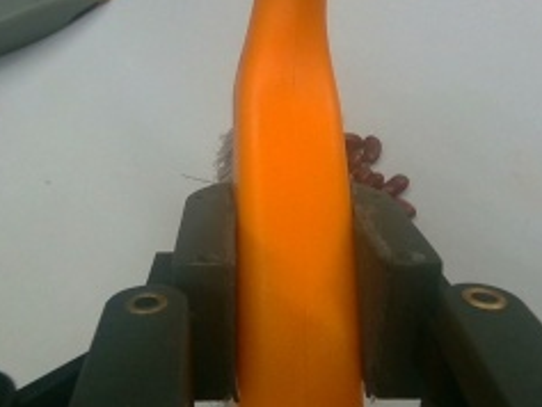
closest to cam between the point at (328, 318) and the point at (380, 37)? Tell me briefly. The point at (328, 318) is nearer the lens.
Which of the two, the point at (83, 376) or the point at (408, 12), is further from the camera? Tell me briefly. The point at (408, 12) lies farther out.
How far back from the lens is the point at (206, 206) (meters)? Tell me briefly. It's about 0.097 m away.
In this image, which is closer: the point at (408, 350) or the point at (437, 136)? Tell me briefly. The point at (408, 350) sits closer.
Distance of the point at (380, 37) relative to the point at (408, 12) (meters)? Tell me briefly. Roughly 0.027 m.
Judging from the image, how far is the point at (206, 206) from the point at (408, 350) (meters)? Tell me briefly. Approximately 0.045 m.
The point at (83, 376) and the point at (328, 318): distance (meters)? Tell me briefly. 0.044 m
